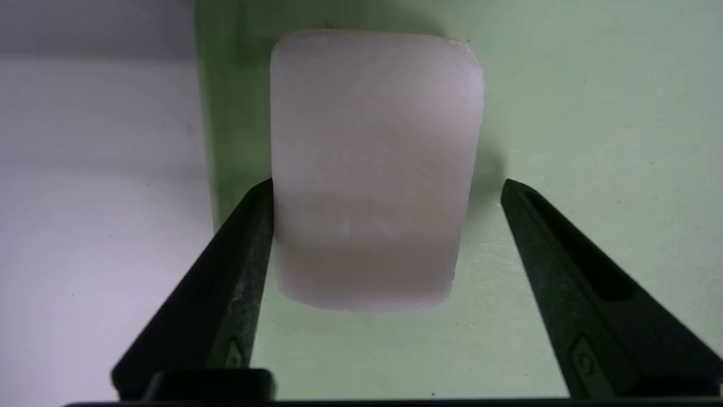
Comparing the white block at pixel (373, 169) with the spot at (647, 252), the nearer to the camera is the white block at pixel (373, 169).
The range from the camera to the spot at (274, 199) is 11.3 centimeters.
Looking through the camera, the spot at (368, 19) is about 11.8 centimeters away.
